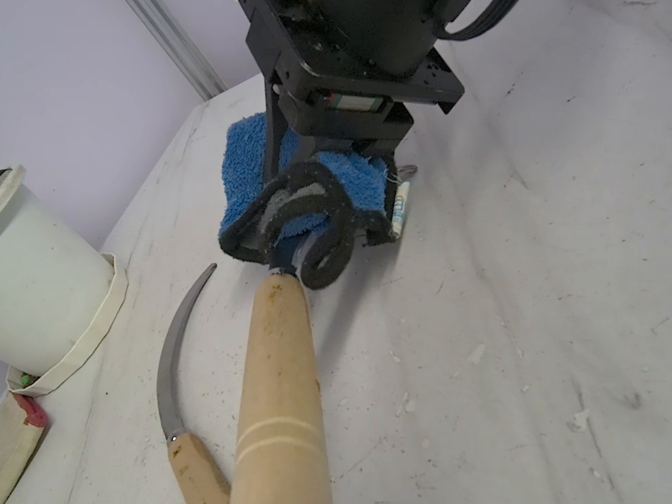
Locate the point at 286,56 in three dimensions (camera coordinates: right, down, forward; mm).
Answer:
(-21, -71, 181)

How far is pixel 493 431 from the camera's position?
0.177 m

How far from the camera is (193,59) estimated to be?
2.410 ft

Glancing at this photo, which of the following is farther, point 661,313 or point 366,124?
point 366,124

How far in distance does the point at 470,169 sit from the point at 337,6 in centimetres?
12.8

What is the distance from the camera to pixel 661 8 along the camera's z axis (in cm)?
28.2

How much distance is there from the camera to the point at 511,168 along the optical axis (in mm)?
264

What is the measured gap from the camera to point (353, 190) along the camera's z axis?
0.208 m

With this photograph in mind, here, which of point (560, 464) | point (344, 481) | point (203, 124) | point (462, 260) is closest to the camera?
point (560, 464)

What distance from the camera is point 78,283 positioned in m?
0.396

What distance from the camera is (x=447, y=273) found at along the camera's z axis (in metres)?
0.239

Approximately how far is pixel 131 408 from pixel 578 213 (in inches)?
12.17

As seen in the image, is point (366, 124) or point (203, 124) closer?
point (366, 124)

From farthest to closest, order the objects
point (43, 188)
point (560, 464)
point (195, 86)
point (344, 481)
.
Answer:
point (195, 86) → point (43, 188) → point (344, 481) → point (560, 464)

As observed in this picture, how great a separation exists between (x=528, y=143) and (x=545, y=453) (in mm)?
167

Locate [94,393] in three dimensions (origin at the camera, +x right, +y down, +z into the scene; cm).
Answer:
(-21.0, 11.5, 35.6)

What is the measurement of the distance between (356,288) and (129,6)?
0.638 meters

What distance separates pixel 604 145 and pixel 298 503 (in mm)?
229

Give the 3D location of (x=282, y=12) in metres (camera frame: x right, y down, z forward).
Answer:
(-0.023, -0.090, 0.188)

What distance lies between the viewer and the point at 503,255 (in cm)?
22.9

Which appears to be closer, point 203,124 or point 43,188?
point 43,188

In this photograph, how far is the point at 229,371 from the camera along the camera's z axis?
0.282 metres

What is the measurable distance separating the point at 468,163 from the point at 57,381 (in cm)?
39.9
